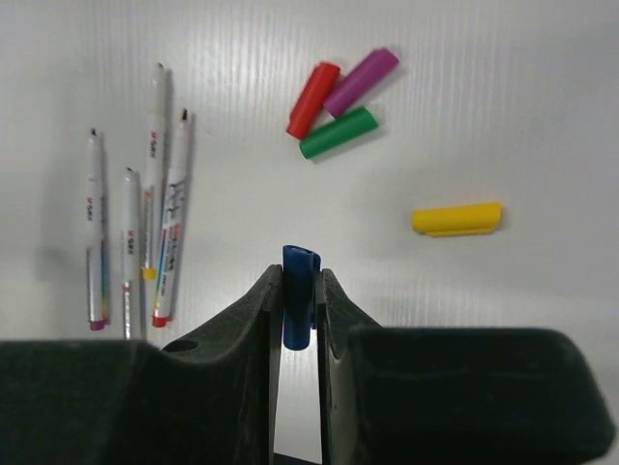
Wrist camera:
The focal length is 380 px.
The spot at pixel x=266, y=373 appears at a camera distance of 9.3 cm.
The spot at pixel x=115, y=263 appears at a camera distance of 25.0 cm.
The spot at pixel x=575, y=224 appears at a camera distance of 17.9 cm.
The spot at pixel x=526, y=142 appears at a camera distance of 18.1 cm.
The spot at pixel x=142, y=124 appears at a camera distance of 23.3 cm.
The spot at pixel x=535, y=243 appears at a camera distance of 18.5 cm.
